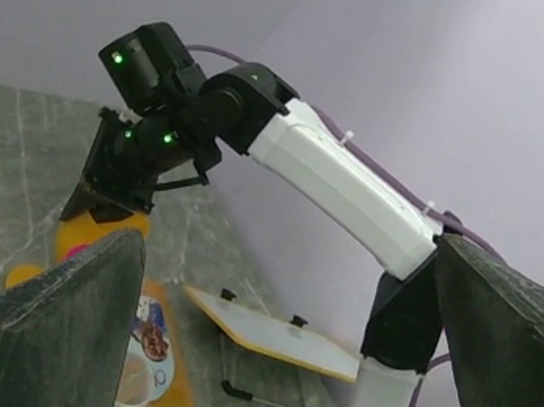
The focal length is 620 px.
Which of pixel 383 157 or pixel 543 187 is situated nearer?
pixel 543 187

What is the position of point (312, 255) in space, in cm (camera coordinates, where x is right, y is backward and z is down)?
(7.2, -108.0, 9.0)

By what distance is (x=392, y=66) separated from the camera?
0.998m

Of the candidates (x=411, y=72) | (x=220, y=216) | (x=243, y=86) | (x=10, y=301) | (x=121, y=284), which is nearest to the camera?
(x=10, y=301)

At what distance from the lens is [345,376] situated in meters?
0.816

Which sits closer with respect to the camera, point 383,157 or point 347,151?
point 347,151

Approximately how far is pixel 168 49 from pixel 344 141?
0.589ft

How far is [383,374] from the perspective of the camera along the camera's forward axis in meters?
0.572

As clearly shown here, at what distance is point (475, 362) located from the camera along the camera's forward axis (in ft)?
0.370

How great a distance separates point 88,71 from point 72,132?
0.361 ft

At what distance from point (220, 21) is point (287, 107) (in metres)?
0.609

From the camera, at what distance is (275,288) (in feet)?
3.682

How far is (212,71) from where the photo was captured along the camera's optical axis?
116.9 cm

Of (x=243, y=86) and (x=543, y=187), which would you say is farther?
(x=543, y=187)

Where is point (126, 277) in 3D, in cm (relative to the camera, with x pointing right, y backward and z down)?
(-3.2, -13.8, 1.6)

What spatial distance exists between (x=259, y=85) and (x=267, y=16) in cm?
64.7

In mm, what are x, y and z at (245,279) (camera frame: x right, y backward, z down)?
(-44, -1058, 128)

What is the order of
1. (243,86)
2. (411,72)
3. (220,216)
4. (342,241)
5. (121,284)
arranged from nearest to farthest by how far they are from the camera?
(121,284), (243,86), (411,72), (342,241), (220,216)

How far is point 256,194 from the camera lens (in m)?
1.169

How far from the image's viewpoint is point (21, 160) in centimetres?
89.1

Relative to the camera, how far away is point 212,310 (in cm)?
82.4

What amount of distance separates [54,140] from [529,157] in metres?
0.718

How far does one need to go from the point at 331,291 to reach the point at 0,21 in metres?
0.664
